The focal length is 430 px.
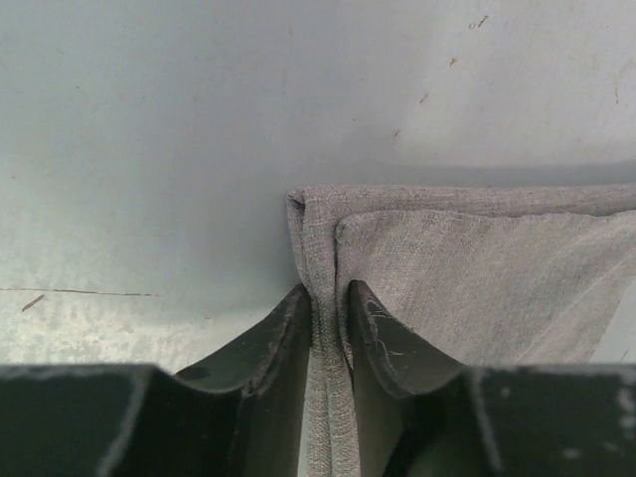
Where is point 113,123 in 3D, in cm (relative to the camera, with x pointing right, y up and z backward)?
(-4.8, 2.7, -10.2)

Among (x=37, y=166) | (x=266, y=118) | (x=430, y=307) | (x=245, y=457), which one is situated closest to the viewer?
(x=245, y=457)

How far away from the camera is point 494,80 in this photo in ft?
0.50

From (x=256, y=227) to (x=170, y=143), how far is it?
36 millimetres

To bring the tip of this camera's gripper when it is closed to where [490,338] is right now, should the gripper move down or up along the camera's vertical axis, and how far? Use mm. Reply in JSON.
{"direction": "down", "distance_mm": 33}

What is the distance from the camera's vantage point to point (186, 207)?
11.9 centimetres

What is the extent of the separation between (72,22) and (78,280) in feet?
0.20

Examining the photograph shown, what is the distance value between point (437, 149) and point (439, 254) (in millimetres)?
41

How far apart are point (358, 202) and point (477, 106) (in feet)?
0.19

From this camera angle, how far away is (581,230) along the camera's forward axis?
0.671 feet

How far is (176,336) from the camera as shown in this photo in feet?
0.44

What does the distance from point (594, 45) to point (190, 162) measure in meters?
0.17

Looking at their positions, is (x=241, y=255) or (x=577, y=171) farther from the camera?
(x=577, y=171)

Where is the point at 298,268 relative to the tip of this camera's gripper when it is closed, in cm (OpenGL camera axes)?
(-0.9, 0.8, 0.8)

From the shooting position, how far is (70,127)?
98 millimetres

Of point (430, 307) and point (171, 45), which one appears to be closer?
point (171, 45)

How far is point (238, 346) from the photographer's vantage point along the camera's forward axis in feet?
0.29

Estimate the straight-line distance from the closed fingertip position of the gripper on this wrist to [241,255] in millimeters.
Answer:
33

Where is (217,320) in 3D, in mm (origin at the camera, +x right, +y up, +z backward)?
(-33, -27, -139)

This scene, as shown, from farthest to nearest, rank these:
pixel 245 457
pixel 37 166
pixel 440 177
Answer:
pixel 440 177, pixel 37 166, pixel 245 457

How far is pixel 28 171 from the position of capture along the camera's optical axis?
9.8 centimetres

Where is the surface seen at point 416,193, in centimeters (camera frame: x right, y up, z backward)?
(3.5, 1.6, -15.0)

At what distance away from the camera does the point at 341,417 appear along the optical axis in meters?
0.17

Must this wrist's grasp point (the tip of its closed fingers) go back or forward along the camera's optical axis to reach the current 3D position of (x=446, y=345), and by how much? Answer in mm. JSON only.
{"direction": "forward", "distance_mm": 53}

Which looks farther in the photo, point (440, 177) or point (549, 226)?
point (549, 226)

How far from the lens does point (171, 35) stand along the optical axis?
0.10m
